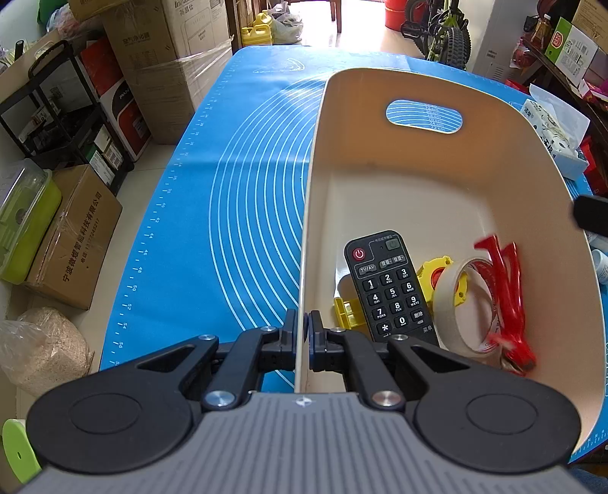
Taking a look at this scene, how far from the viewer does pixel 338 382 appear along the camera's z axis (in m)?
0.19

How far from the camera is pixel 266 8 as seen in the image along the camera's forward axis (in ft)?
4.32

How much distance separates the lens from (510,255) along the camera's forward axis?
0.21m

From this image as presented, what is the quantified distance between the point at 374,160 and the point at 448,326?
0.620 ft

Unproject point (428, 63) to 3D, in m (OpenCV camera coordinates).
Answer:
(0.246, -0.371, 0.443)

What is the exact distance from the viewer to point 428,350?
0.251 ft

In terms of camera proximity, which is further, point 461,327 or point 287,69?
point 287,69

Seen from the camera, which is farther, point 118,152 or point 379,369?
point 118,152

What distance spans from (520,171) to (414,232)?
129 millimetres

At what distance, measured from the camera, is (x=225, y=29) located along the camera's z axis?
83.1 centimetres

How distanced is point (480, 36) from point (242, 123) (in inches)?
56.44

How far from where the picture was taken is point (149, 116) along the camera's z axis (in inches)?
34.17

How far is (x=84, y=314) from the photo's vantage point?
0.67m

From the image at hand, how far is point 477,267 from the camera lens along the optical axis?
0.703ft

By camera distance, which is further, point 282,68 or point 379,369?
point 282,68

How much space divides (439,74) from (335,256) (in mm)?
443

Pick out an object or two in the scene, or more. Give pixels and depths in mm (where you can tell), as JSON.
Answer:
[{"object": "cream bin", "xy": [437, 182], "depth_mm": 294}, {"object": "black remote", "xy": [388, 285], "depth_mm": 201}, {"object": "black rack", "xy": [65, 106]}, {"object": "blue mat", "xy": [236, 198], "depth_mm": 292}, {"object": "yellow tape measure", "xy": [437, 274], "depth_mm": 216}]

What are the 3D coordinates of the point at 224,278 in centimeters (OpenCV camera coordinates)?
(-7.4, 2.8, 25.1)
